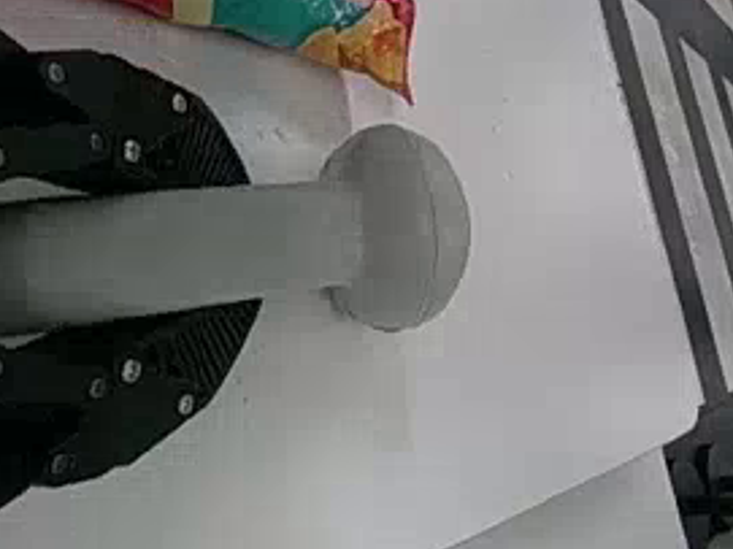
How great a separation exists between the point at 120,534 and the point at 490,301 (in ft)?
0.637

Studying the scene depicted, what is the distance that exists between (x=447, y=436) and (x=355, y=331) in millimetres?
65

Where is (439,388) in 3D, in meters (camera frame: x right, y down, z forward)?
(0.033, 0.051, 0.263)

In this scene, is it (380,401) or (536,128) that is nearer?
(380,401)

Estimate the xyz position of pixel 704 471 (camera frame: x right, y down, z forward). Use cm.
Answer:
(131.6, 77.4, 216.4)

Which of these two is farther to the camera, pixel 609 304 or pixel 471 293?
pixel 609 304

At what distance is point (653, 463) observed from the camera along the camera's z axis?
46.9cm

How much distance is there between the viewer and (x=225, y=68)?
231 millimetres

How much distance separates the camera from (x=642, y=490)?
1.448 ft

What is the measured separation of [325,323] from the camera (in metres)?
0.233

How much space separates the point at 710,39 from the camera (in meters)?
4.299

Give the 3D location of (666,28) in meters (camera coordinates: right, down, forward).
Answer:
(1.917, -1.577, 3.494)

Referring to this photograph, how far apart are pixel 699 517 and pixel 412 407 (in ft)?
7.284

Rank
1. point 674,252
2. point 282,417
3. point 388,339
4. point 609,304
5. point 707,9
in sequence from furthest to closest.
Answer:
point 707,9 → point 674,252 → point 609,304 → point 388,339 → point 282,417

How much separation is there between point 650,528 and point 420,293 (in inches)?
13.84

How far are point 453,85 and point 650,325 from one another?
0.791 feet

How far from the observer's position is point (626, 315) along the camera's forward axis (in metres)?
0.401

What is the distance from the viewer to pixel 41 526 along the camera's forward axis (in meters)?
0.161

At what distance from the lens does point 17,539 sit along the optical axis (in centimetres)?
15.7

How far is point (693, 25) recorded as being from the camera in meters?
4.036

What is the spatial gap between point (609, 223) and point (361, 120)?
0.237m

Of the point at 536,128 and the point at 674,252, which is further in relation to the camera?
the point at 674,252

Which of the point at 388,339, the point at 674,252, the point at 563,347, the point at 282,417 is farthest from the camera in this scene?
the point at 674,252
